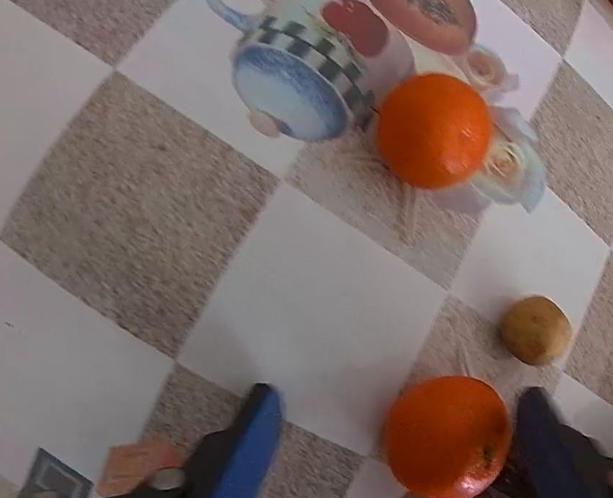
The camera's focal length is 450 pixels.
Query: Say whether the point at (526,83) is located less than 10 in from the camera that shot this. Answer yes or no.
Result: yes
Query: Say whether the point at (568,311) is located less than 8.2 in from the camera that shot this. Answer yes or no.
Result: yes
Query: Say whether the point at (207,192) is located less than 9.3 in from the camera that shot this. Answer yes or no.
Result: yes
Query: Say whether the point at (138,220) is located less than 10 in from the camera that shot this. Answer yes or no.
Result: yes
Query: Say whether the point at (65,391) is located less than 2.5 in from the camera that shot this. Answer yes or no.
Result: no
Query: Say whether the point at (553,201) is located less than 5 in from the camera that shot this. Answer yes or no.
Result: no
